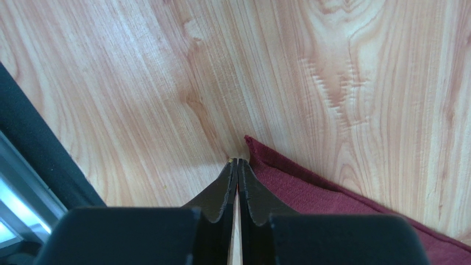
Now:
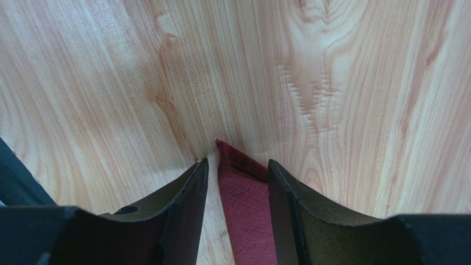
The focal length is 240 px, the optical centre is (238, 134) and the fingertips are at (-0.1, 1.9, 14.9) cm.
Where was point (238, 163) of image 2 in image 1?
[268, 160]
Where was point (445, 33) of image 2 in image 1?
out of view
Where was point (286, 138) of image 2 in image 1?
[316, 132]
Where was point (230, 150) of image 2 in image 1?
[260, 147]
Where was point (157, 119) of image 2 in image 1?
[189, 119]
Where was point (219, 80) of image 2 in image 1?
[244, 77]
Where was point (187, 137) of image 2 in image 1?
[217, 135]
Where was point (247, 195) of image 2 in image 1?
[279, 192]
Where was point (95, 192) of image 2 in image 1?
[136, 191]
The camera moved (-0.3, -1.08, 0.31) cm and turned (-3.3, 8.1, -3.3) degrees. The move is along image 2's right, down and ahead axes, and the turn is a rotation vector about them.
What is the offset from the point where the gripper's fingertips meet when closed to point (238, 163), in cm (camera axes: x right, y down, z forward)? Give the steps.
Match in image 1: (268, 160)
Lens distortion: small
With the camera's turn undone = (268, 160) rotated by (3.3, -8.1, 3.3) degrees = (233, 147)
Parallax in y = 147 − 163 = -16 px
Pixels from centre = 147 − 134 = 13 px
Depth = (focal length × move down − pixels from centre × move ahead) / parallax = (240 × (-1.08) − 13 × 0.31) / (-16) = (-259.2 − 4.03) / (-16) = -263.23 / (-16) = 16.5 cm
Right of the camera = (x − centre x) × depth / focal length = (238 − 238) × 16.5 / 240 = 0.0 cm
Down from the camera = (y − centre y) × depth / focal length = (163 − 134) × 16.5 / 240 = 2.0 cm
Offset = (right, down, depth) − fingertips = (0.0, 2.0, 16.5) − (-0.1, 1.9, 14.9) = (0.1, 0.1, 1.6) cm
Would the fingertips close on that exact spot? maybe
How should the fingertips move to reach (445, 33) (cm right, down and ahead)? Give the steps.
Match in image 1: out of view, so can't triangulate
Depth by eye ≈ 15.6 cm
Right of the camera ≈ 13.6 cm
Down from the camera ≈ -6.7 cm
Offset = (right, down, depth) − fingertips = (13.6, -6.7, 15.6) − (-0.1, 1.9, 14.9) = (13.7, -8.6, 0.7) cm
Would the fingertips close on that exact spot? no
